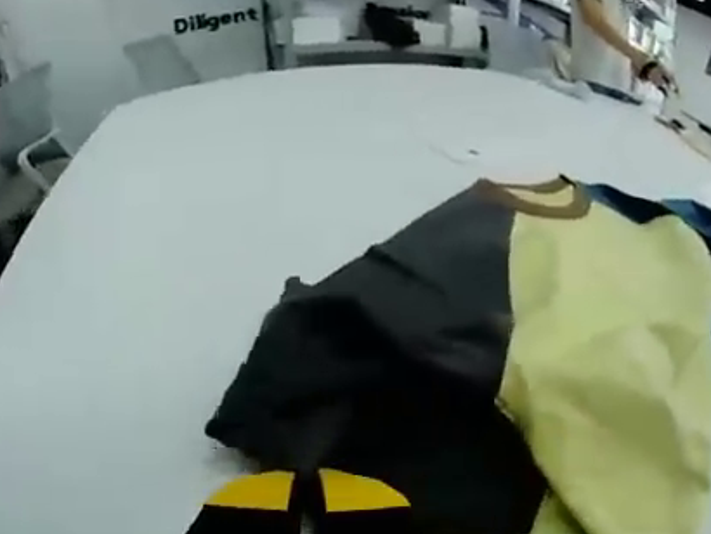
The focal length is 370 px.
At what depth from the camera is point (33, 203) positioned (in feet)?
3.342

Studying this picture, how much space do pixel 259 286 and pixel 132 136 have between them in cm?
43.0

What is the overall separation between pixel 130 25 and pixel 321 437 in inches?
98.35

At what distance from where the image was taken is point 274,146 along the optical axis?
1.249ft

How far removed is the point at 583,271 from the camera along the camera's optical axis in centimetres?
22.6

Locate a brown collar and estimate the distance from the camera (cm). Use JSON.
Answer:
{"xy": [534, 198], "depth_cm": 30.2}

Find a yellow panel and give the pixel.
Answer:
(613,344)

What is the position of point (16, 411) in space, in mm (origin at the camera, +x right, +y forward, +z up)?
(-189, 128, -76)

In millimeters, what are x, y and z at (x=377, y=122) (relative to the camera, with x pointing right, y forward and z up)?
(32, 451, 187)

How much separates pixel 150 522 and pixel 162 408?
0.186 ft

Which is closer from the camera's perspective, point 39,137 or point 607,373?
point 607,373

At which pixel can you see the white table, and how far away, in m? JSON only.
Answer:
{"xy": [179, 205], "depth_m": 0.286}

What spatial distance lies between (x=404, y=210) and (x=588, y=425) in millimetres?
200

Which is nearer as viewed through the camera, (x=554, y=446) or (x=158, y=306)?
(x=554, y=446)

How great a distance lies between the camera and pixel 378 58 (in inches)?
87.52

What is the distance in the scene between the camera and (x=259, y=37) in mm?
2008

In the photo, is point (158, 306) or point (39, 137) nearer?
point (158, 306)

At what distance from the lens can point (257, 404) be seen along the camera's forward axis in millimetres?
126

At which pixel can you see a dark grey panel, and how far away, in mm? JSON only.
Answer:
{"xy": [387, 361], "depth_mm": 149}

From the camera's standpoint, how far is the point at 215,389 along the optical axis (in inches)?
6.18

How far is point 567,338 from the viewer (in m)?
0.172
